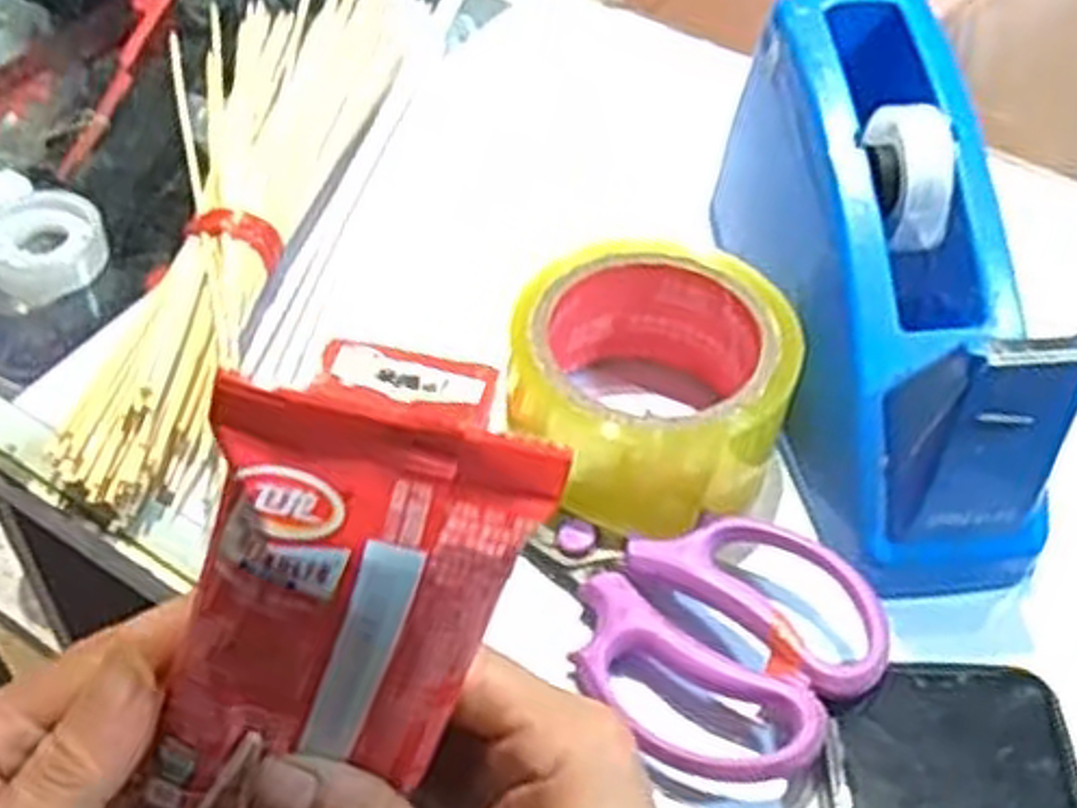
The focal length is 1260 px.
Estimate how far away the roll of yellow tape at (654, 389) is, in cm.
45.6
